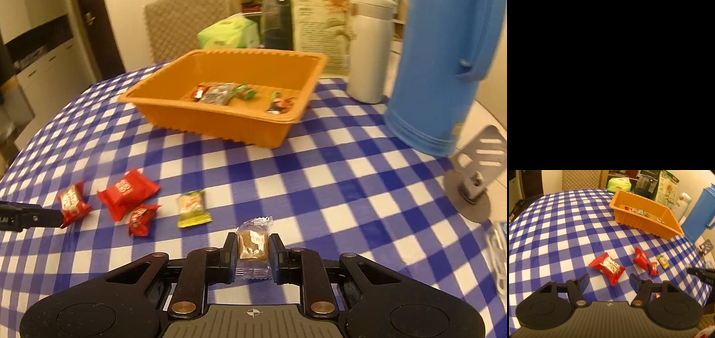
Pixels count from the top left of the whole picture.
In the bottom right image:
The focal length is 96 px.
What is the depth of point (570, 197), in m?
0.386
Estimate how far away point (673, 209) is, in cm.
38.8
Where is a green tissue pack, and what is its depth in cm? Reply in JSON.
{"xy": [619, 185], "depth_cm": 44.5}
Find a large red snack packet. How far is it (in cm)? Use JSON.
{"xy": [607, 268], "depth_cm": 17.7}
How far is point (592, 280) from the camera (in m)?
0.188
